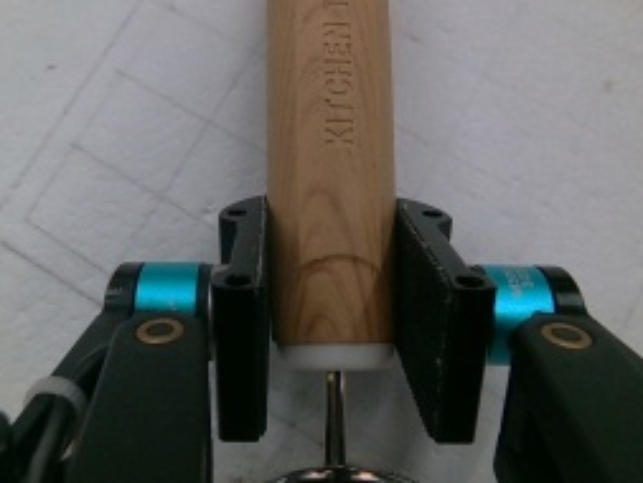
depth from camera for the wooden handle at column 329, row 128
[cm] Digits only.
8.4
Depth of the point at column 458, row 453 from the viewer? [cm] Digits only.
10.9
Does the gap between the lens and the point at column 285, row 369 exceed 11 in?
No.
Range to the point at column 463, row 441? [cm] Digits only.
8.2
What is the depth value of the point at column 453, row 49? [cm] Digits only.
12.5
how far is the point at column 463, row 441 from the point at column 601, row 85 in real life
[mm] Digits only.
86
